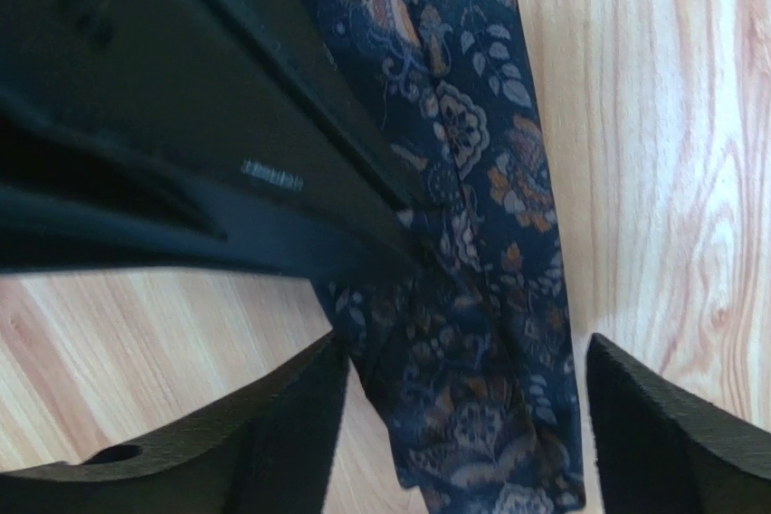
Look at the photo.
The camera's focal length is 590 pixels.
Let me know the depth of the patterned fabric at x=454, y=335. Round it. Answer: 0.14 m
